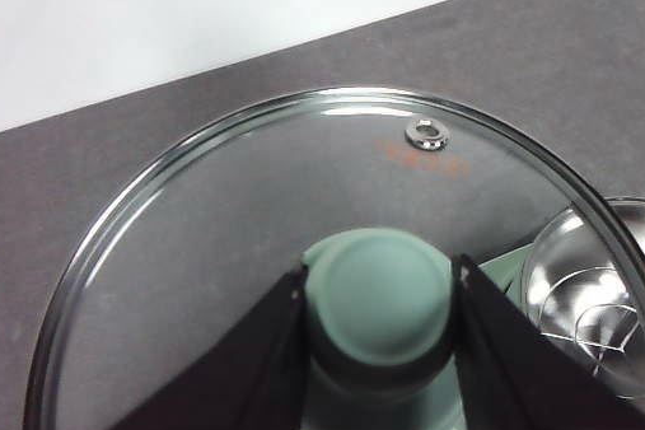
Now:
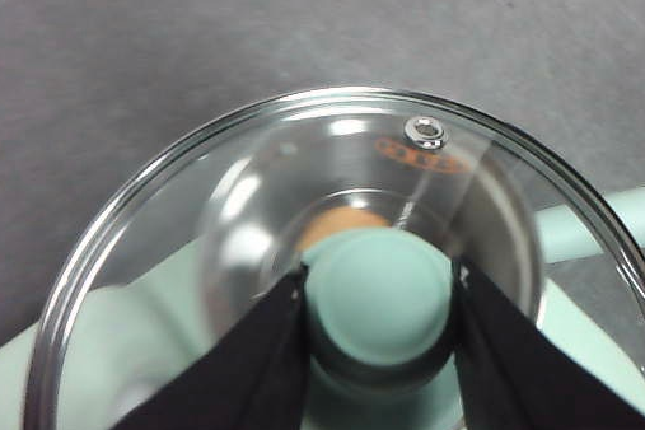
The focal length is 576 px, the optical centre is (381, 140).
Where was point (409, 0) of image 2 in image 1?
[635, 112]
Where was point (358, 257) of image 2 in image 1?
moved
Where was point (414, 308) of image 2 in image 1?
moved
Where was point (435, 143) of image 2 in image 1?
moved
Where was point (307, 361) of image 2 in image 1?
on the gripper
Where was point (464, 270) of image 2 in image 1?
on the gripper
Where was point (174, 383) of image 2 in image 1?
on the gripper
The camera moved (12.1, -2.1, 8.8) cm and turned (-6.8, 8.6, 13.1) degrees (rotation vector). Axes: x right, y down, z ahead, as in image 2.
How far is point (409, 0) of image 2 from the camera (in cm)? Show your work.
Match in image 1: (635, 112)
Lens distortion: small
Corrected for the turn = (635, 112) rotated by (6.8, -8.6, -13.1) degrees = (522, 1)
Disparity in x = 522 − 409 = 113 px
Pixels from centre = 522 − 381 = 141 px
Depth = (focal length × move right − pixels from centre × move ahead) ÷ disparity = (576 × 12.1 − 141 × 8.8) ÷ 113 = (6969.6 − 1240.8) ÷ 113 = 5728.8 ÷ 113 = 50.7 cm
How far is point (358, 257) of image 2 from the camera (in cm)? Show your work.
Match in image 1: it moved, so can't triangulate
Depth ≈ 10.9 cm
